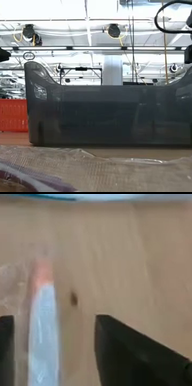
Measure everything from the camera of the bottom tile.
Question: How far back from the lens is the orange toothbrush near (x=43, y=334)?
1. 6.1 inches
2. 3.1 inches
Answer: 1.

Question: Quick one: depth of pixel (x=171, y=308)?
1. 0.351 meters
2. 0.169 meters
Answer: 2.

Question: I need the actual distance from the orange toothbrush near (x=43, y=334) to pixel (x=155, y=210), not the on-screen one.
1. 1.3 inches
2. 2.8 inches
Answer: 2.

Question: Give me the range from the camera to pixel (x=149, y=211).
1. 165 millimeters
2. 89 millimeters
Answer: 1.

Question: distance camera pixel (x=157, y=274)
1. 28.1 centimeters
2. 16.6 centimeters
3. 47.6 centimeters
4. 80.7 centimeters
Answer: 2.

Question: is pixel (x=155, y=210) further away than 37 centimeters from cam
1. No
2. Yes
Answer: 1.

